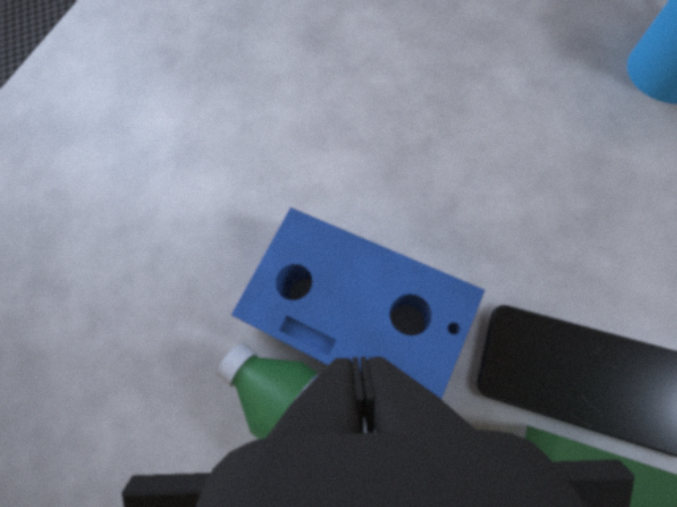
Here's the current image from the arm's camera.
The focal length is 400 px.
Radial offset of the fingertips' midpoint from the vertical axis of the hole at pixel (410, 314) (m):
0.050
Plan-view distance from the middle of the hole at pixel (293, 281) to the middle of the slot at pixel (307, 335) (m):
0.040
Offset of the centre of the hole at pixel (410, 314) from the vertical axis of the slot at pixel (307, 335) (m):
0.074
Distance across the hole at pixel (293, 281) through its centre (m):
0.028
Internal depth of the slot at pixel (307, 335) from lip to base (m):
0.006
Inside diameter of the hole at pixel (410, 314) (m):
0.029
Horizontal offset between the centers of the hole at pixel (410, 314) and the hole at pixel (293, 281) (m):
0.088
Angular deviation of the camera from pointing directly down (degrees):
18
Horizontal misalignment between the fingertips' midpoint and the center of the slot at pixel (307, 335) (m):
0.050
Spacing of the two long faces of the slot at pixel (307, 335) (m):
0.012
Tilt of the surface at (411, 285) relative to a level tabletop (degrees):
0
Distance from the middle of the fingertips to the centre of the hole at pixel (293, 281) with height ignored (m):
0.085
